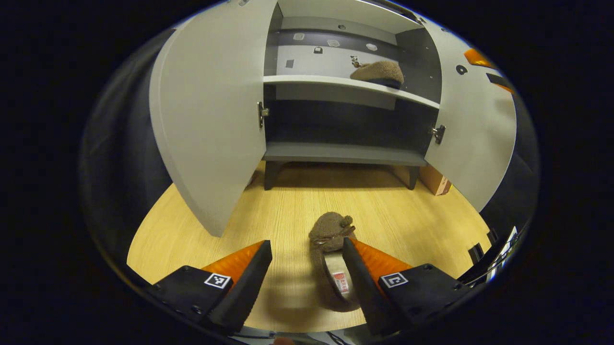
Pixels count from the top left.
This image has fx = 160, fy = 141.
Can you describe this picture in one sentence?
A gripper with black and orange fingers is at a brown fuzzy item on a light wooden surface, in front of an open grey and white cabinet with another brown item on its shelf.
Out of the point located at (434, 179) and the point located at (383, 211), which one is the farther away? Answer in JSON.
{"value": "point located at (434, 179)"}
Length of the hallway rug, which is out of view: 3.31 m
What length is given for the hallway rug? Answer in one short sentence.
The hallway rug is given as 3.31 m long.
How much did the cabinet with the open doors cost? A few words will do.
Can't tell from the photo.
Camera distance of the point at (386, 262)? Answer in millimetres. Answer in JSON.
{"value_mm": 89}
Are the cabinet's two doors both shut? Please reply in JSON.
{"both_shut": false, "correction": "Both cabinet doors are open."}
